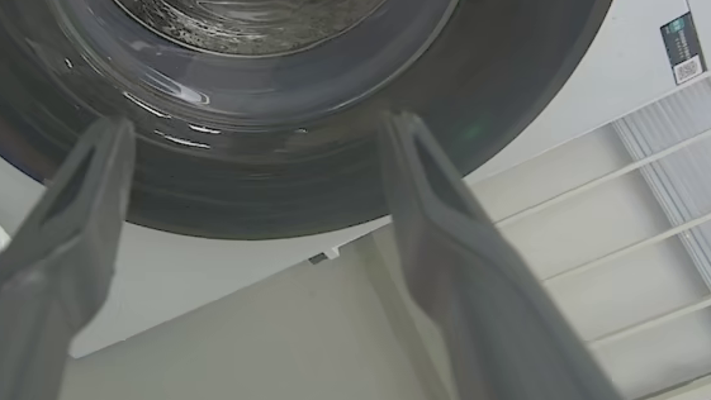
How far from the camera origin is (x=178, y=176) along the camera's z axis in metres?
0.501

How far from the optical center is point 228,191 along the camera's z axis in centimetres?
51.8

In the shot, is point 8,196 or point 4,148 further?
point 8,196

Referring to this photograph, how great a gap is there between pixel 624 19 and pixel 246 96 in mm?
307

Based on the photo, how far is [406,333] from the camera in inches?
74.67

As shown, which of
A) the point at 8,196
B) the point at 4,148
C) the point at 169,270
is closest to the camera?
the point at 4,148

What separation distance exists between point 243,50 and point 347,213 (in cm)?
16.6

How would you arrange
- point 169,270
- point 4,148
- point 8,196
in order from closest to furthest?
1. point 4,148
2. point 8,196
3. point 169,270

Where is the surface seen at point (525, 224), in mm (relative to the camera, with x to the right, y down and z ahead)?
(519, 70, 2059)

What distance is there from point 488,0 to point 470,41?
3.3 cm

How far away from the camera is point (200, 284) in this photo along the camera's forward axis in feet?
2.130

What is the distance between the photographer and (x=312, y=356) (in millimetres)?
1357

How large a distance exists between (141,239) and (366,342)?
115.7 cm

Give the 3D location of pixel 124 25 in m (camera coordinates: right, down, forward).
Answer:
(-0.187, -0.139, 0.475)

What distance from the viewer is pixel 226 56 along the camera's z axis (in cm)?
52.4

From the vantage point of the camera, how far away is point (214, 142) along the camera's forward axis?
502 mm

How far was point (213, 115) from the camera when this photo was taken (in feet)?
1.660

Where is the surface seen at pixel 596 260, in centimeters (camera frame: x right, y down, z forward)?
(72.0, 17.4, 204.1)

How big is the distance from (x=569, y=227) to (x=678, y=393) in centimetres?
54.8

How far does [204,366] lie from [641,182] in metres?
1.497

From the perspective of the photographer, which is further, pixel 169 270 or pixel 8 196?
pixel 169 270

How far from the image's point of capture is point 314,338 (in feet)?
4.593
